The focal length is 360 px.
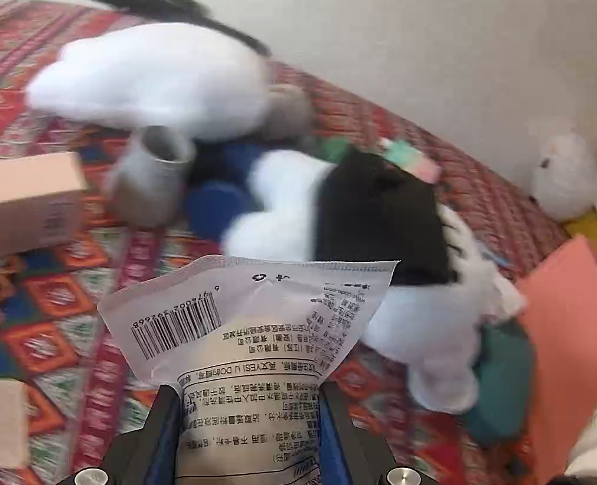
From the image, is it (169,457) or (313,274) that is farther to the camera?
(313,274)

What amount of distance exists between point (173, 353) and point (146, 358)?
1.1 cm

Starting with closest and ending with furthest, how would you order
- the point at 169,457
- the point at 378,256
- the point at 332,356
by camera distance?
the point at 169,457 < the point at 332,356 < the point at 378,256

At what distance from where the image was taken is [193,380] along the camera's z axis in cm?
9.9

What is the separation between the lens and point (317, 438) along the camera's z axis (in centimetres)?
9.7

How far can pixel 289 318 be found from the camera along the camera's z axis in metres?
0.11

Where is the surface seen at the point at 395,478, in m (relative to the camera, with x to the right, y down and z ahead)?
(0.023, 0.050, 0.065)

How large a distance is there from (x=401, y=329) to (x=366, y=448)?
0.502 feet

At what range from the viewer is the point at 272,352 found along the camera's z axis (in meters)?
0.10

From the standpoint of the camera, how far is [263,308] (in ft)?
0.36

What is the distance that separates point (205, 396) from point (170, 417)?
0.01 m

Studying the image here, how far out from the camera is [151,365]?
0.11 m

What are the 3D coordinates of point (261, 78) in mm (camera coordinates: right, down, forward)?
(-26, -132, 272)

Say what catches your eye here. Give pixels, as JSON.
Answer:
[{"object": "grey cup", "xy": [153, 170]}, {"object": "clear plastic packet", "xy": [248, 328]}, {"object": "black cloth", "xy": [379, 216]}]

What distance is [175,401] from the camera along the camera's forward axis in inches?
3.77

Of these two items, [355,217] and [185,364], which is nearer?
[185,364]

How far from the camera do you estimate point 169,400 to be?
3.70 inches

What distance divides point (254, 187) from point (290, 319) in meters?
0.16
